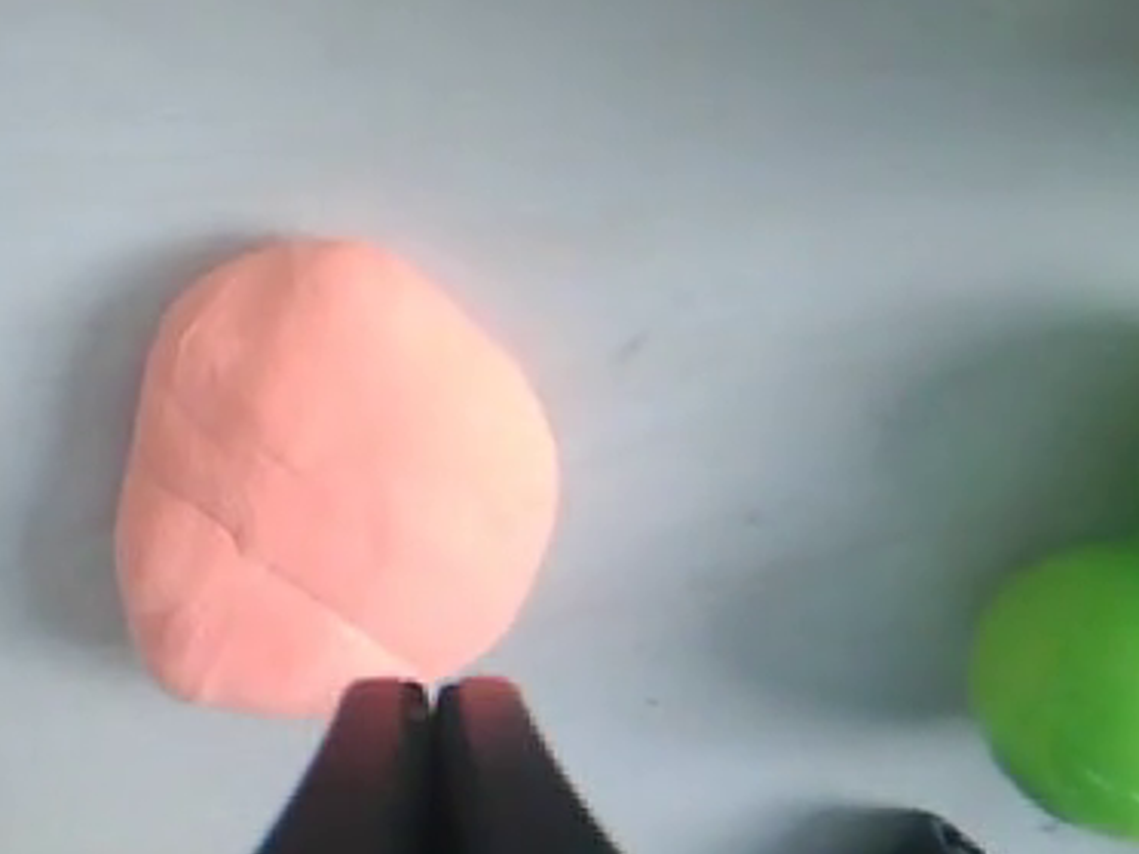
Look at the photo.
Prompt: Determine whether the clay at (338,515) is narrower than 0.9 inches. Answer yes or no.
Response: no

